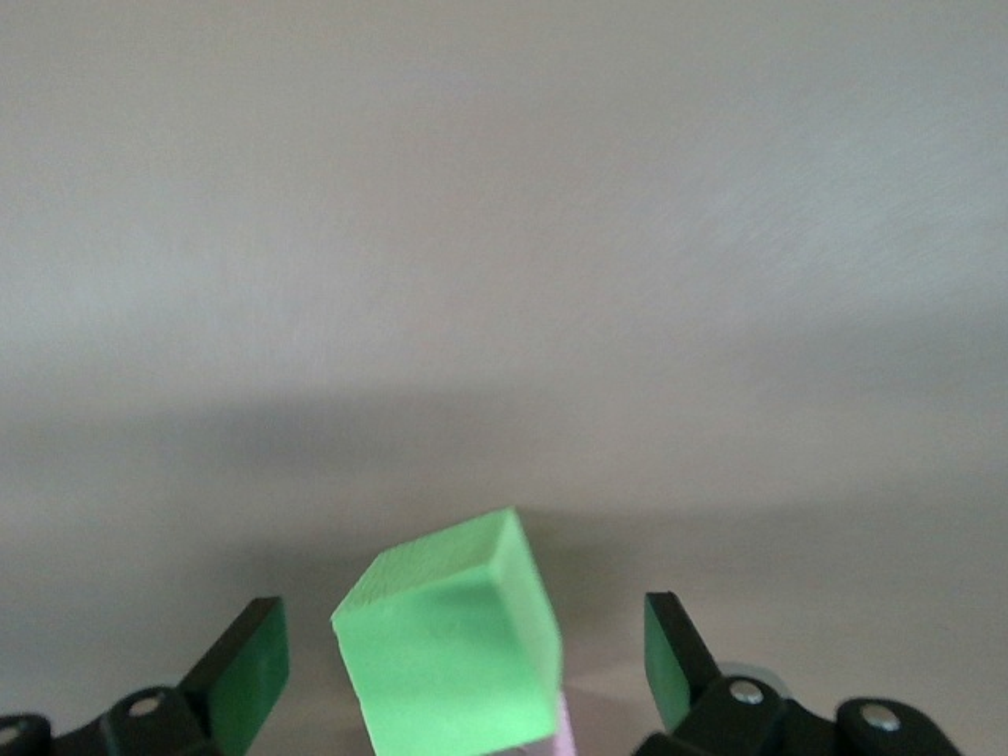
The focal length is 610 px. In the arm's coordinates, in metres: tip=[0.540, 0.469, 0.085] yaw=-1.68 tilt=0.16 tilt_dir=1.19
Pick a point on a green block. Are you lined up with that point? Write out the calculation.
Green block: pixel (446, 626)
Spot straight below the gripper: (473, 590)
Offset right in the image ≈ -0.008 m
Offset up in the image ≈ -0.011 m
Image right, in the arm's axes = (cos(yaw), sin(yaw)) = (cos(-1.68), sin(-1.68)) = (-0.109, -0.994)
Image up, in the arm's axes = (-sin(yaw), cos(yaw)) = (0.994, -0.109)
Move = offset right * image right + offset up * image up = -0.008 * (-0.109, -0.994) + (-0.011) * (0.994, -0.109) = (-0.010, 0.009) m
Goal = tip + move = (0.540, 0.469) + (-0.010, 0.009) = (0.530, 0.478) m
Distance to move = sqrt((-0.010)^2 + 0.009^2) = 0.013 m
Lined up (within 0.02 m)? 0.013 < 0.02, so yes
